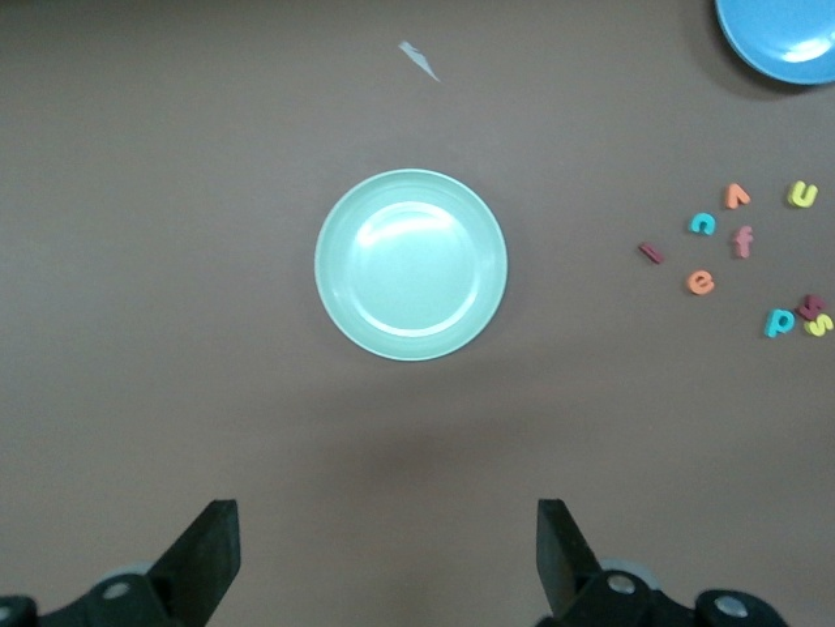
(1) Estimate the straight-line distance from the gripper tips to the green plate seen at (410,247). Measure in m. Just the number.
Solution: 0.399
